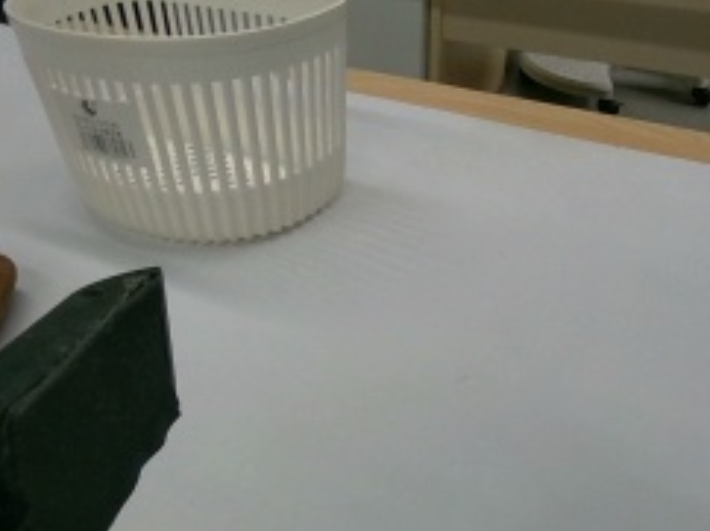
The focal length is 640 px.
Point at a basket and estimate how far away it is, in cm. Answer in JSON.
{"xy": [186, 110], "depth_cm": 25.6}
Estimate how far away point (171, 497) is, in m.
0.19
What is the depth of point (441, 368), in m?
0.24
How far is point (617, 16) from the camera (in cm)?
131.6
